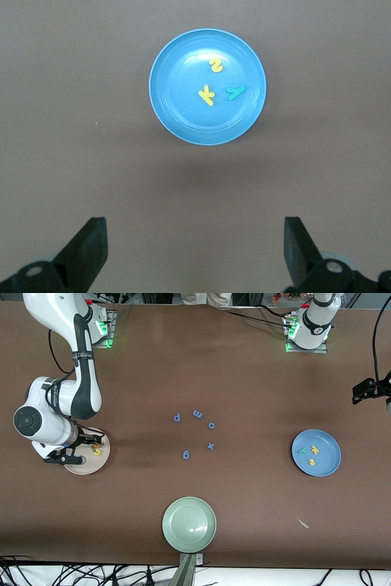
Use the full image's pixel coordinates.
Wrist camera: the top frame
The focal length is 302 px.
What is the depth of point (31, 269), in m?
0.103
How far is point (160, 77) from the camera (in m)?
0.512
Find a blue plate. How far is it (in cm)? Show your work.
Position in the image: (174, 114)
Endpoints: (148, 87), (267, 87)
Apparent size = 267 - 148 = 119 px
Actual size ~ 19.8 cm
Distance from the camera = focal length * actual size / apparent size = 302 * 19.8 / 119 = 50.2 cm
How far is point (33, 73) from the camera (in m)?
0.524
